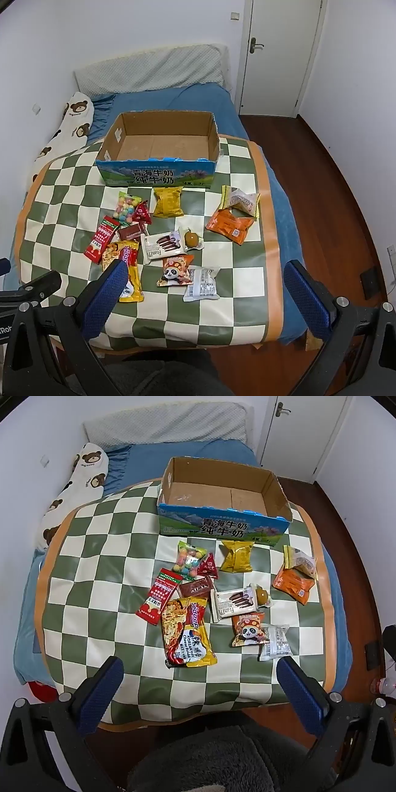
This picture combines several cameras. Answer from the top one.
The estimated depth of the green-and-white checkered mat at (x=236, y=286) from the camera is 411 mm.
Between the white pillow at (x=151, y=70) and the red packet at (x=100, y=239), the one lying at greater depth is the white pillow.
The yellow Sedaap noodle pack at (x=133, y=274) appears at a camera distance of 439 mm.
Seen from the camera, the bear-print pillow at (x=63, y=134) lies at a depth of 1172 mm.
